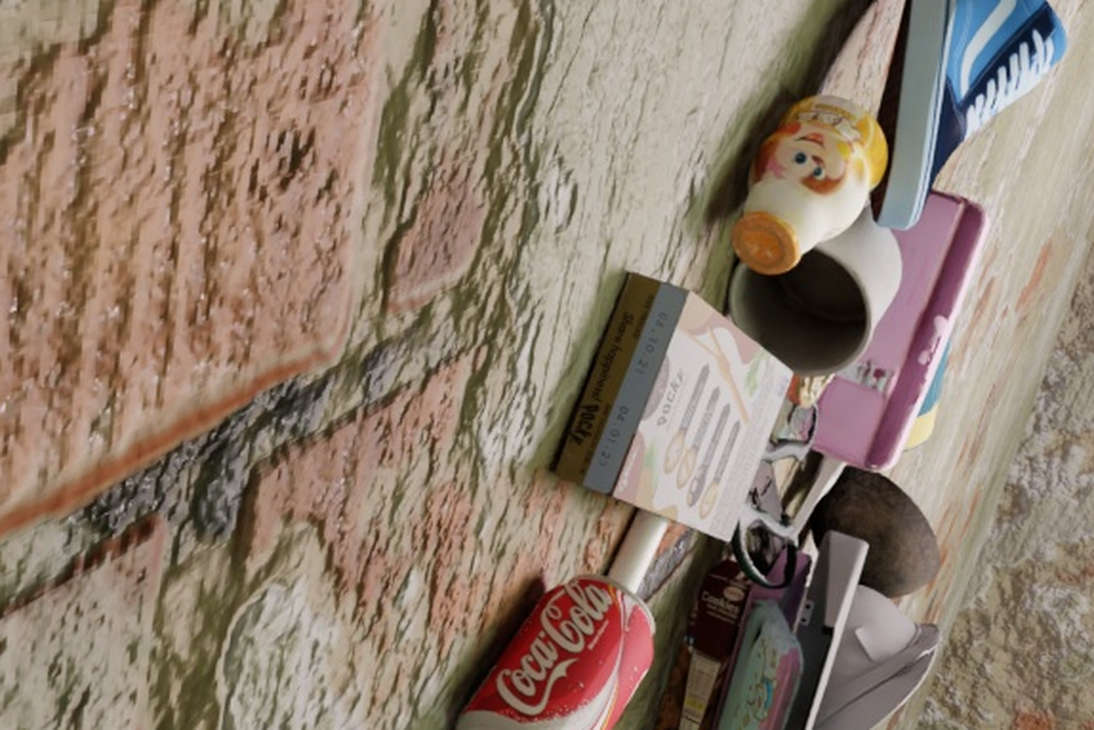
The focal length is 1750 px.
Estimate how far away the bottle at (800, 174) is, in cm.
91.3
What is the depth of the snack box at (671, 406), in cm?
88.7
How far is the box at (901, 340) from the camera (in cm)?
120.0
